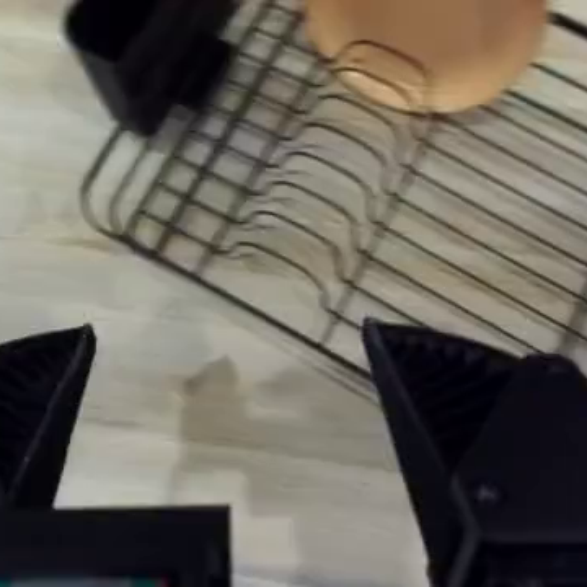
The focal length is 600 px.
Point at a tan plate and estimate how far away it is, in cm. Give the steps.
Location: (468, 41)
Edge pixels: (326, 56), (535, 56)
Span in the image = 535 - 326 = 209 px
True span ≈ 15.7 cm
Distance = focal length * true span / span in the image = 600 * 15.7 / 209 = 45.1 cm
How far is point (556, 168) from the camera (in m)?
0.499
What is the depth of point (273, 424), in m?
0.456
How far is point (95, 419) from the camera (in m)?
0.459
